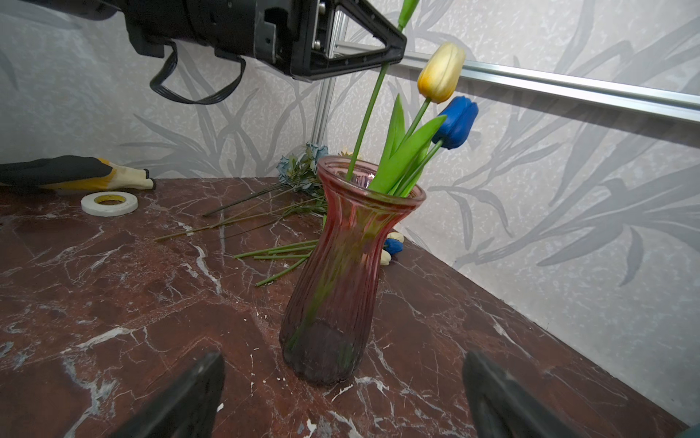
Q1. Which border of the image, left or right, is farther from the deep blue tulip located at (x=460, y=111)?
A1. left

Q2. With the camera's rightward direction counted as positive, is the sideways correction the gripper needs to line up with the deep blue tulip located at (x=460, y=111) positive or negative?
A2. positive

